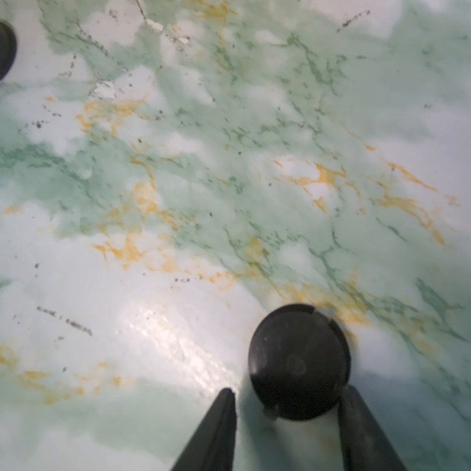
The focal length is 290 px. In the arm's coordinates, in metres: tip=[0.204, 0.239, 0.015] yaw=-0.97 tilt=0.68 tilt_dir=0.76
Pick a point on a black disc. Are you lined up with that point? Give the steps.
Black disc: at (299, 355)
Where the gripper would land if lowered straight down: (280, 404)
Gap right in the picture ≈ 0.007 m
Gap up in the picture ≈ 0.015 m
Picture right, in the arm's axes = (cos(yaw), sin(yaw)) = (cos(-0.97), sin(-0.97)) = (0.565, -0.825)
Picture up, in the arm's axes = (-sin(yaw), cos(yaw)) = (0.825, 0.565)
Move = gap right × picture right + gap up × picture up = 0.007 × (0.565, -0.825) + 0.015 × (0.825, 0.565) = (0.016, 0.003) m
Target = tip + move = (0.204, 0.239) + (0.016, 0.003) = (0.220, 0.242) m
Distance to move = √(0.016² + 0.003²) = 0.016 m
Lined up (within 0.02 m)? 0.016 < 0.02, so yes
